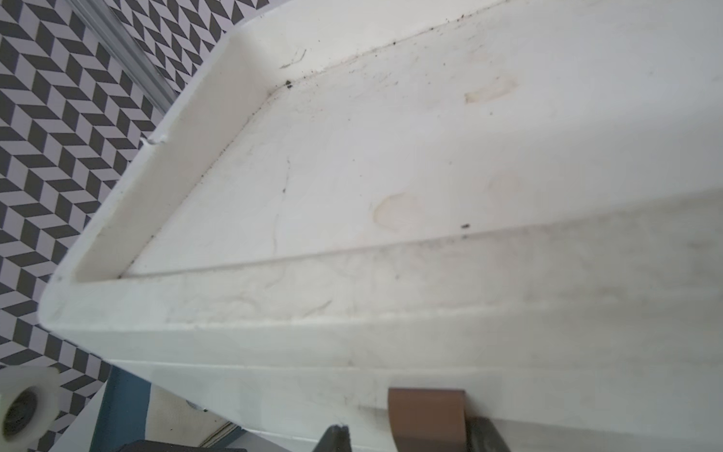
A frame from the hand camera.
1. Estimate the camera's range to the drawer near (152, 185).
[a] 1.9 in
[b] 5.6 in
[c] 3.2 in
[b]
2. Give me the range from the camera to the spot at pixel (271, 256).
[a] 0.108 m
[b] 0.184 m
[a]
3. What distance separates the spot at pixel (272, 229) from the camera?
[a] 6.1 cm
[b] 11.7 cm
[b]
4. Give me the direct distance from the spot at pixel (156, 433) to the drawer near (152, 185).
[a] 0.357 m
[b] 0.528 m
[a]
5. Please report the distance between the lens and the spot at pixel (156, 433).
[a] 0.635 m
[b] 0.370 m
[b]
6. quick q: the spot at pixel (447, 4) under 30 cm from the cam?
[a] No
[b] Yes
[b]
